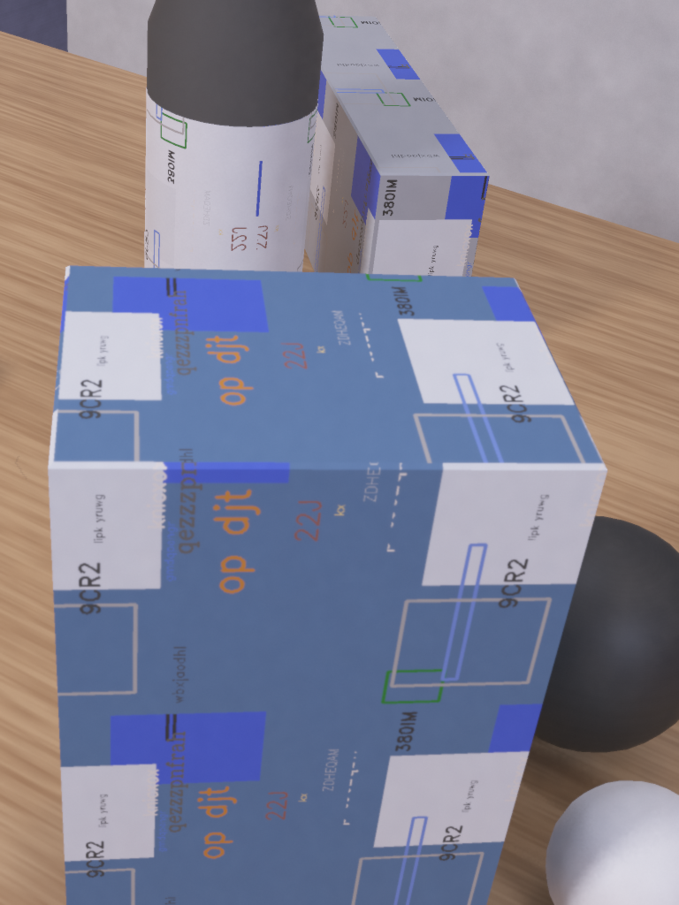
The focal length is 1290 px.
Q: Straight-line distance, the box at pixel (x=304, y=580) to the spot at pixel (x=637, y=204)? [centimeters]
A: 86.9 centimeters
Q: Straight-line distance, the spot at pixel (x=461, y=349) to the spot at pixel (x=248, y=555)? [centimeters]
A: 5.8 centimeters
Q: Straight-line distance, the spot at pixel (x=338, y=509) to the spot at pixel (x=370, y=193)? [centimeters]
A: 29.8 centimeters
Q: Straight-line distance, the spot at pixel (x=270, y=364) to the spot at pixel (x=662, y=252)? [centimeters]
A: 46.0 centimeters
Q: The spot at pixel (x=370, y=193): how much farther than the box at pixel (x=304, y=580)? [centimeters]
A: 26.9 centimeters
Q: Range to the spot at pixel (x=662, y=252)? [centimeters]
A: 64.7 centimeters
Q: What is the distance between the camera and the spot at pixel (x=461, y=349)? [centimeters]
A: 24.1 centimeters
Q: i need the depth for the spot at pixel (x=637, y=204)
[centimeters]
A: 102.6 centimeters
